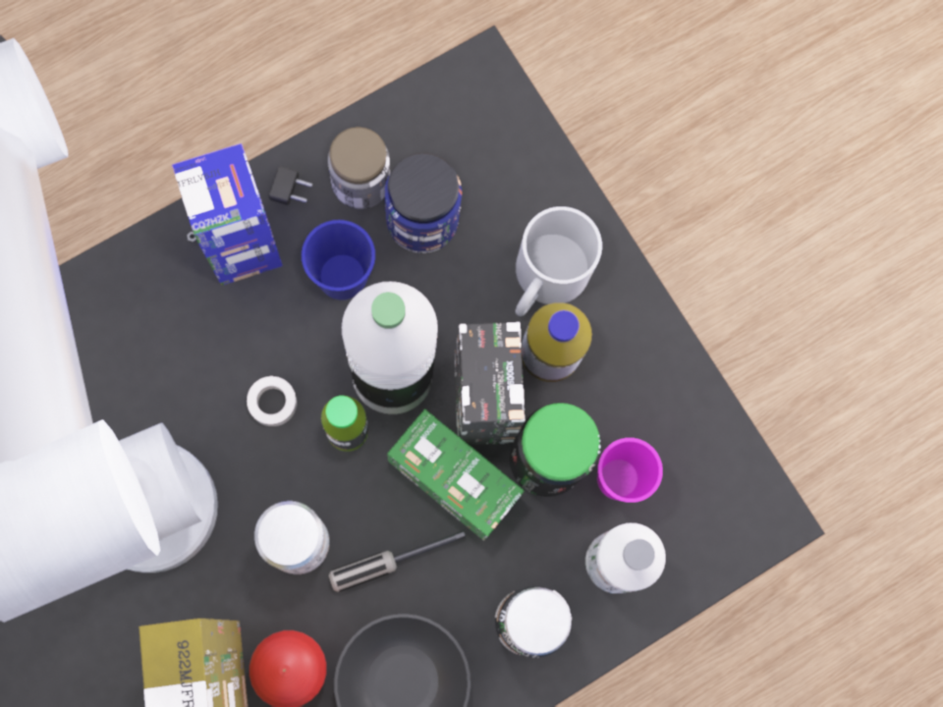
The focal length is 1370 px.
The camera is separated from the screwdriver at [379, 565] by 5 ft.
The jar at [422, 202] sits 5 ft from the camera.
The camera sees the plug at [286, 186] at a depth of 5 ft.
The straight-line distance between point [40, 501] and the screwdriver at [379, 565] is 2 ft.
